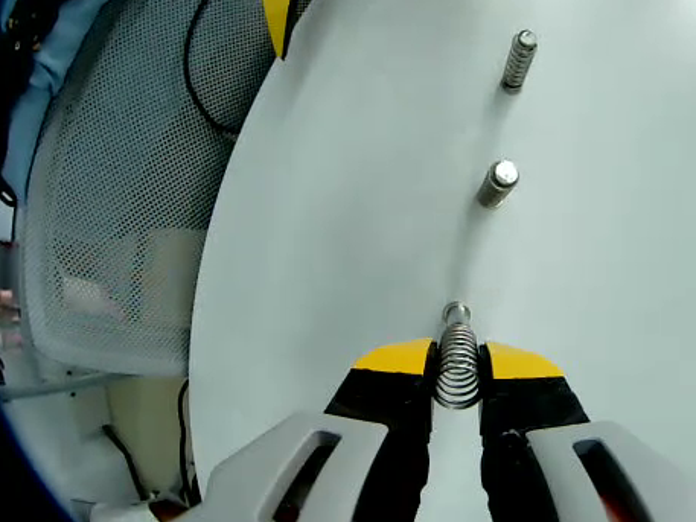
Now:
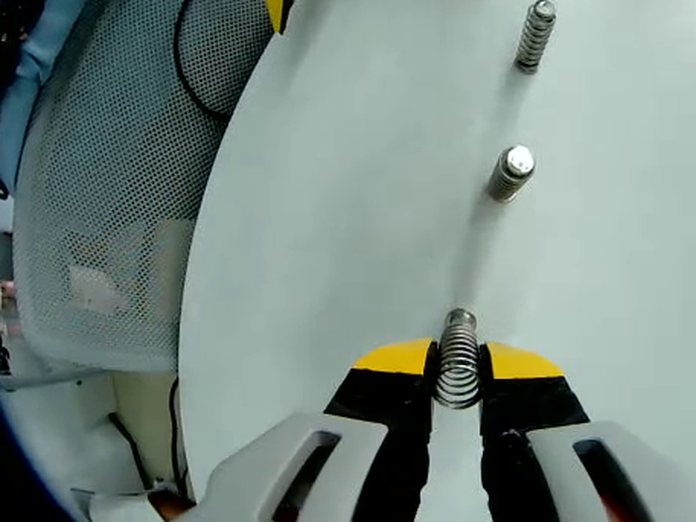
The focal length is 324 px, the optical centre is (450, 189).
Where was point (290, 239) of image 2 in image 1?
[297, 246]
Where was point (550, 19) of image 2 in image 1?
[532, 47]
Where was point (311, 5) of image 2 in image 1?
[311, 28]
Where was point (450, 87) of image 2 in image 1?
[443, 105]
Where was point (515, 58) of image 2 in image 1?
[501, 80]
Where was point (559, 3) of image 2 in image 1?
[544, 27]
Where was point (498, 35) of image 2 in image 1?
[487, 56]
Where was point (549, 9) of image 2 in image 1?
[531, 39]
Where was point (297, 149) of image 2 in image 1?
[303, 163]
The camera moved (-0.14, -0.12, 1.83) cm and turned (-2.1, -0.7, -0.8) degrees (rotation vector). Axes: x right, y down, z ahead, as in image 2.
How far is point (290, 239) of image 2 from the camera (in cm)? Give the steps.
Match in image 1: (297, 246)
Lens distortion: too large to triangulate
Estimated depth ≈ 18.2 cm
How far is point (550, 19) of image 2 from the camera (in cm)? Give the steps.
Match in image 1: (532, 47)
Lens distortion: too large to triangulate
Estimated depth ≈ 14.4 cm
